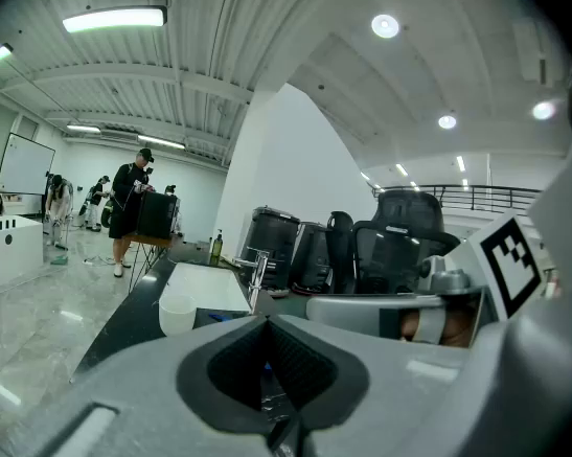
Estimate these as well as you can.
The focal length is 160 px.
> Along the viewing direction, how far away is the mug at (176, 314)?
23 cm
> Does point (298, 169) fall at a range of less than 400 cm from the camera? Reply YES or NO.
YES
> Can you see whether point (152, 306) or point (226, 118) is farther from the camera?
Point (226, 118)
